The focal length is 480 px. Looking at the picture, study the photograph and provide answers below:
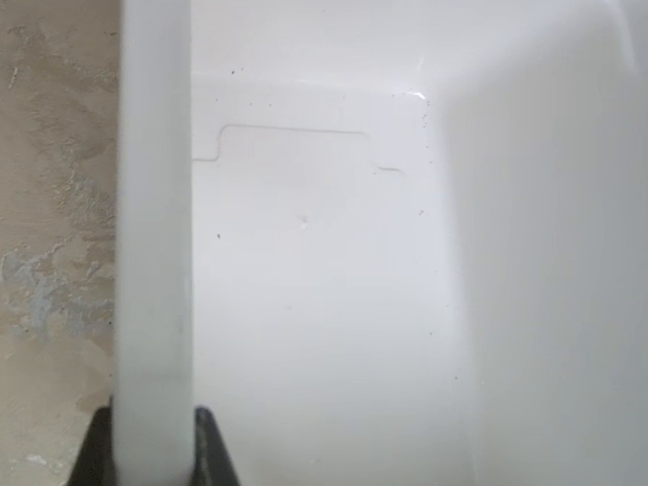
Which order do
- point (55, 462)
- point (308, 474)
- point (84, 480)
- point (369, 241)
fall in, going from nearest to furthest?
point (84, 480)
point (55, 462)
point (308, 474)
point (369, 241)

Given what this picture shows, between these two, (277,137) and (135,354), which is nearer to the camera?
(135,354)

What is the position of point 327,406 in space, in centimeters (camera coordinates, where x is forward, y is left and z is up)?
(26.8, 0.3, -7.5)

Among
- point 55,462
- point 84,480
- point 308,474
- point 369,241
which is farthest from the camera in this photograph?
point 369,241

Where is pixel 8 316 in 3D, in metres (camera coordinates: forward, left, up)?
(0.205, 0.149, -0.036)

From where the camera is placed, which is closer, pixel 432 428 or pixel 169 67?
pixel 169 67

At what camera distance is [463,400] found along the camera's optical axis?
314mm

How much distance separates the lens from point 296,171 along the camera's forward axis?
10.57 inches

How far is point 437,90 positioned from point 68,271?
22.4 centimetres

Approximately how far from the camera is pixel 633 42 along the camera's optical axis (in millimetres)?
225

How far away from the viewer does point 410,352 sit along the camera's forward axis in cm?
30.0

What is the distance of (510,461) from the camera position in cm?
30.4

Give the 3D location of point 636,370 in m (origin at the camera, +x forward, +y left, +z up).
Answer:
(0.252, -0.115, -0.043)

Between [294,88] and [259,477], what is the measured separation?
184mm

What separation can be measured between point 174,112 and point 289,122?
0.629 ft

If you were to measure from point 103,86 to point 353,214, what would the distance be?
0.154 meters

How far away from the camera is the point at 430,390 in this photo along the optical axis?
0.997 feet

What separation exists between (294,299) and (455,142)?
123 mm

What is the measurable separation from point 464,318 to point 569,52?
0.464 ft

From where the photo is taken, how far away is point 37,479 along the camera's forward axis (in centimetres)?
21.0

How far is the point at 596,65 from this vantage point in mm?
236

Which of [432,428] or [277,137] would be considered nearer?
[277,137]

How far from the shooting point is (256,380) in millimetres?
250
